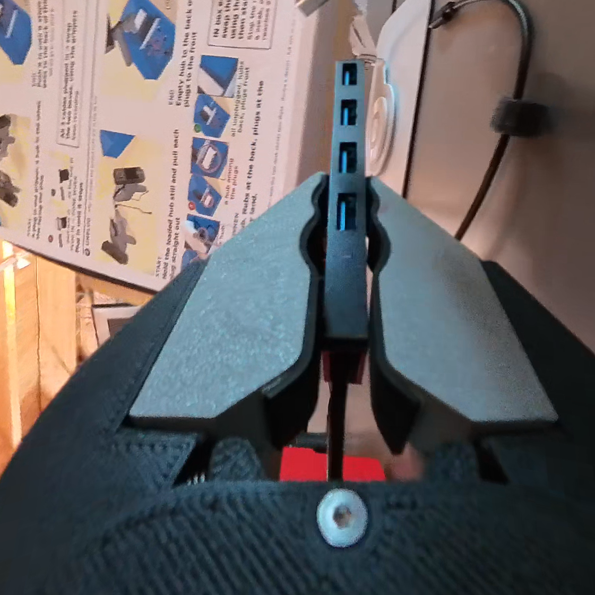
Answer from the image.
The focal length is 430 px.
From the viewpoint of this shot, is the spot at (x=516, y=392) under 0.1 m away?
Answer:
Yep.
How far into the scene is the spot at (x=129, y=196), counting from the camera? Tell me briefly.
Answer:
About 0.347 m.
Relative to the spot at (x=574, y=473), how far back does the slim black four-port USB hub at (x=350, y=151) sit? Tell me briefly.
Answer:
Roughly 0.066 m.
